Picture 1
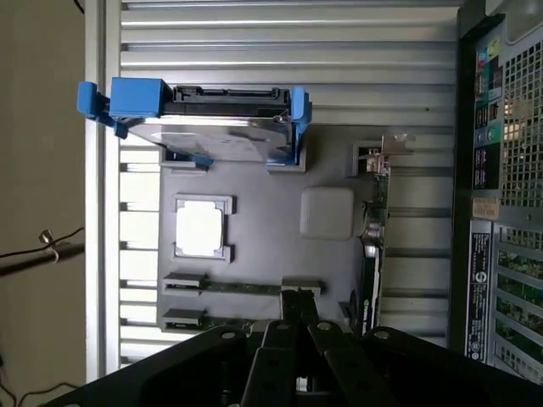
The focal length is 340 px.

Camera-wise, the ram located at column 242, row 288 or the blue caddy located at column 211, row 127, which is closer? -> blue caddy
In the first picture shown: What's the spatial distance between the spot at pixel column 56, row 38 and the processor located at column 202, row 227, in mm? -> 1291
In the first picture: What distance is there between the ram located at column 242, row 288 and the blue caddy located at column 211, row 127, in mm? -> 177
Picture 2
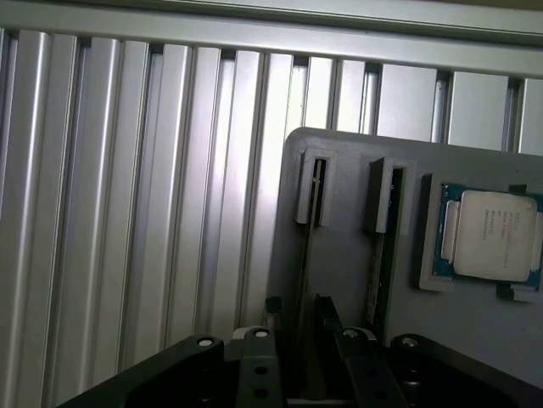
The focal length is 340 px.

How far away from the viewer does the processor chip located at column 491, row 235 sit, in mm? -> 160
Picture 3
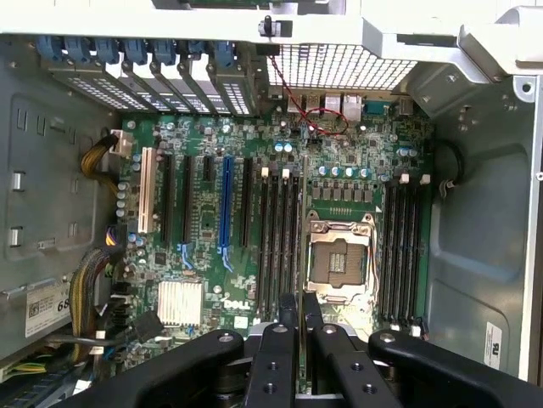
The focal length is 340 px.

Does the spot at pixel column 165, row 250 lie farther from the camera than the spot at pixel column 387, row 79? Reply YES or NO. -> YES
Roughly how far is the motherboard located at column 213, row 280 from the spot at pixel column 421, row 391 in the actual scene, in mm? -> 272
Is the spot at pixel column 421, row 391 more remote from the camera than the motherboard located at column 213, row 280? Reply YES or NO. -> NO
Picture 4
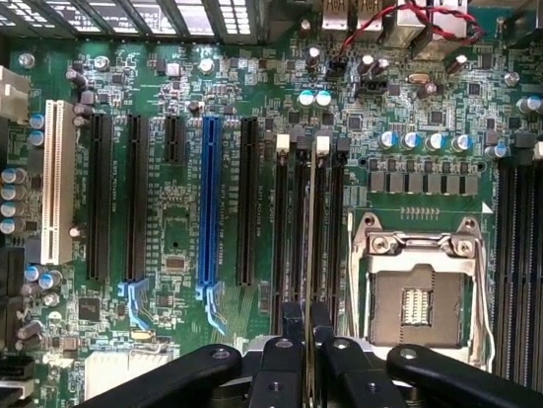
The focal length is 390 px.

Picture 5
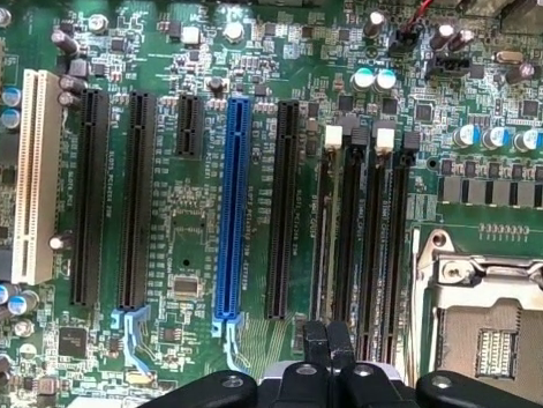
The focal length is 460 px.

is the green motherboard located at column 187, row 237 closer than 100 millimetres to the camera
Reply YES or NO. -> NO
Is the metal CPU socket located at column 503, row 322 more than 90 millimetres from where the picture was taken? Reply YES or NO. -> YES
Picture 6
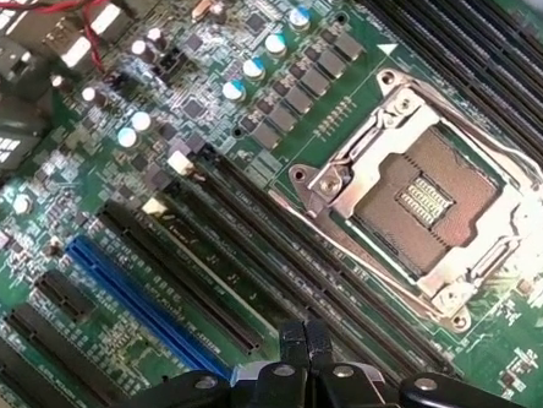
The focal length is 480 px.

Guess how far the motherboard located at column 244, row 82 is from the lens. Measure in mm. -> 208
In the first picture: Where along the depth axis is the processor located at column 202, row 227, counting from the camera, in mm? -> 311
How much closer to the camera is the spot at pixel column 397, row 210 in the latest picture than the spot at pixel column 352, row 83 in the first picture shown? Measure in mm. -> 113
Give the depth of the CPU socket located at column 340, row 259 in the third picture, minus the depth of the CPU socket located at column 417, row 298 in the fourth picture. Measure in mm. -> 123
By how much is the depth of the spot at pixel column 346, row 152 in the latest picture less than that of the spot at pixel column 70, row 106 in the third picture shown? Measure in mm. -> 69
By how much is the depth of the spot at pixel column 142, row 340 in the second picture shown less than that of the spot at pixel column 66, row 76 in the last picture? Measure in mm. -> 30
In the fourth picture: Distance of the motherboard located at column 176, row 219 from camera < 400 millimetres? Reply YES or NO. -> YES
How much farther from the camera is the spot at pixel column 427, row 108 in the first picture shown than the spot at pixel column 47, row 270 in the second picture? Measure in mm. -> 134
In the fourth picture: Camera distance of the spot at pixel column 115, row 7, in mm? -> 181
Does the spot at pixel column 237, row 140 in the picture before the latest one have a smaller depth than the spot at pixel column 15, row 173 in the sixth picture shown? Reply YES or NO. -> YES
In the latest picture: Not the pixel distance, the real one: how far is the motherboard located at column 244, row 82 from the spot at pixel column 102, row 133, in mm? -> 67
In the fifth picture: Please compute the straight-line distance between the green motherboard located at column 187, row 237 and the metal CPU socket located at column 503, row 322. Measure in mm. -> 139
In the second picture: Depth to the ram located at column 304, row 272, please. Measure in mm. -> 160
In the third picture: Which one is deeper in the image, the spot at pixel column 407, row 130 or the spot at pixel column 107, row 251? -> spot at pixel column 407, row 130
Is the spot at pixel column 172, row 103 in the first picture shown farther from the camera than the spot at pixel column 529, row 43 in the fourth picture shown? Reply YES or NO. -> NO
